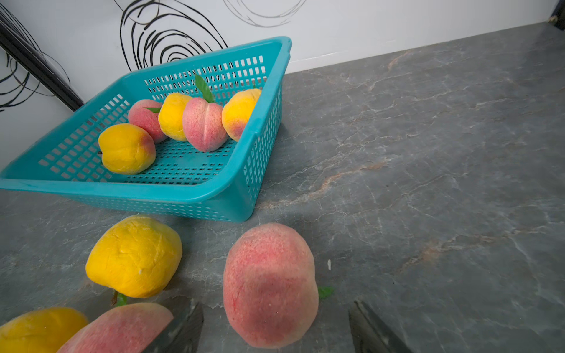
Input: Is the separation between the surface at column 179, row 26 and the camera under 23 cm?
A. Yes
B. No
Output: B
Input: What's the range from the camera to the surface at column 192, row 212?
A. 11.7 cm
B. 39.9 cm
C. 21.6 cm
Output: C
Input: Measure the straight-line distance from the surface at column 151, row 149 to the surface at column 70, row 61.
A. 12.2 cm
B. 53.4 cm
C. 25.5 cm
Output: B
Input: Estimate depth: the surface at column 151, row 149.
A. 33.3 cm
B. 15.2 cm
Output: A
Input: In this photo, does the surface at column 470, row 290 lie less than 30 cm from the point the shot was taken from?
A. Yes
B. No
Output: A
